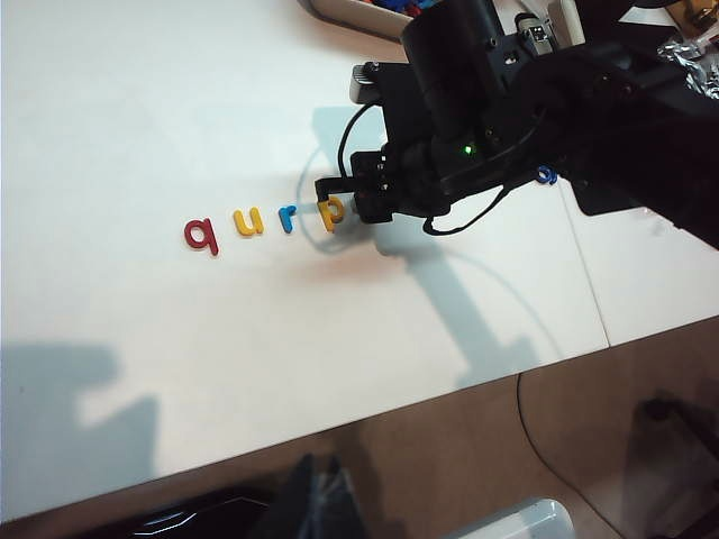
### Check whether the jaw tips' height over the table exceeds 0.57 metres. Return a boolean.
False

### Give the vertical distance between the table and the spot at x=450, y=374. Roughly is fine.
Its height is 0.00 metres.

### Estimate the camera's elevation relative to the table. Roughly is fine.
The camera is at 0.43 metres.

